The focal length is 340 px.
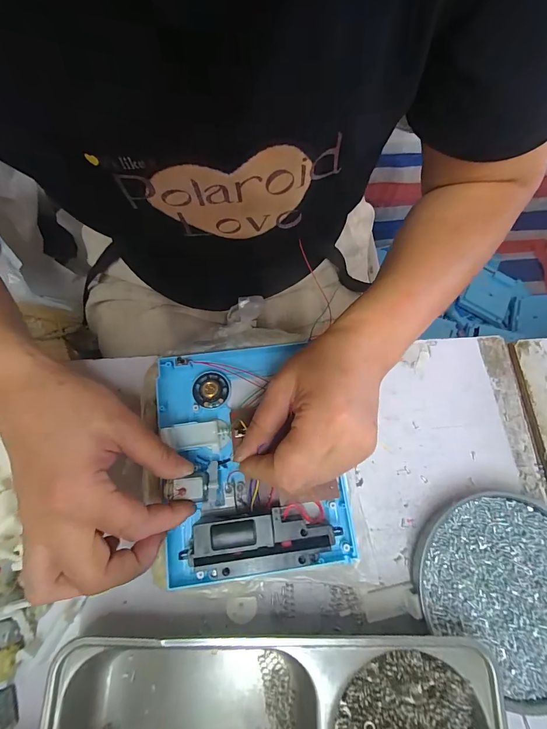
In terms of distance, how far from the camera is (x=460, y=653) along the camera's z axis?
221 millimetres

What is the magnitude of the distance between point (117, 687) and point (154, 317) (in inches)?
12.33

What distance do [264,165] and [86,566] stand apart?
244mm

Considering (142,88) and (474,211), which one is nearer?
(142,88)

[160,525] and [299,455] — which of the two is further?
[160,525]

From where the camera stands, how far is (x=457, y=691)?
21.4 cm

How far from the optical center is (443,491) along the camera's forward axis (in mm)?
287

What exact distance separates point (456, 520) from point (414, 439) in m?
0.070

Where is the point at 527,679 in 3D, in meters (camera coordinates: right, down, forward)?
(0.178, 0.221, 0.235)

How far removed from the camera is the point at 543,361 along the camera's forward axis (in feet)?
1.031

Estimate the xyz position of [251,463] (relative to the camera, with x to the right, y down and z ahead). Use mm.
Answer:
(-14, 60, 203)

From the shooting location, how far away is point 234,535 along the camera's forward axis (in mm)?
209

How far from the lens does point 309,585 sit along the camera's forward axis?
10.34 inches

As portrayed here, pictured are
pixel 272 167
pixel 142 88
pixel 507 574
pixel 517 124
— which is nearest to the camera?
pixel 142 88

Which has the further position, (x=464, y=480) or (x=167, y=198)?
(x=464, y=480)

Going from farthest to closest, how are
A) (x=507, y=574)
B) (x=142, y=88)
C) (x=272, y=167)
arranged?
(x=507, y=574)
(x=272, y=167)
(x=142, y=88)

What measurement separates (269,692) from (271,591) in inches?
2.36

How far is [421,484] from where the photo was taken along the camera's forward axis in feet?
0.946

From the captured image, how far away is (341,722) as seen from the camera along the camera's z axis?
0.212 m

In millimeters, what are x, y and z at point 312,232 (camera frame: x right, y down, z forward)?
(43, -144, 364)

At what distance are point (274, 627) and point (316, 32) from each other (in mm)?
364

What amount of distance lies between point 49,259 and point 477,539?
1.864 feet

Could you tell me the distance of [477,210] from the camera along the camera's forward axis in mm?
270
